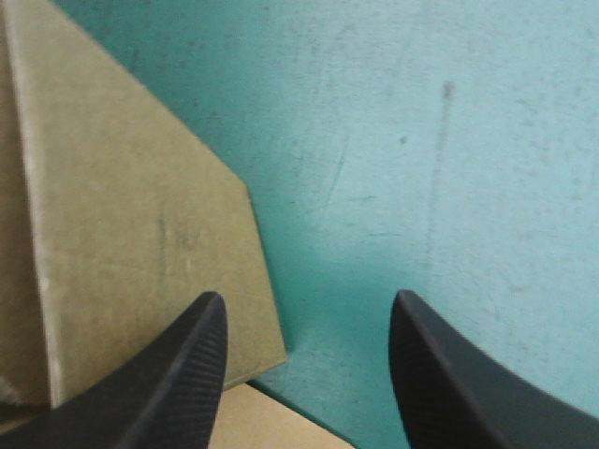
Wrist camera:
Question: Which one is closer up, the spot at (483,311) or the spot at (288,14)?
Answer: The spot at (483,311)

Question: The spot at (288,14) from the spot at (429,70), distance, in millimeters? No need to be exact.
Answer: 91 mm

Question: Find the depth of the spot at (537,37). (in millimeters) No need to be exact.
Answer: 258 mm

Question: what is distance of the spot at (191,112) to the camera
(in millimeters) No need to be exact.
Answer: 285 mm

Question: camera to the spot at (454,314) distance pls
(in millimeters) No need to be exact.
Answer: 247 mm

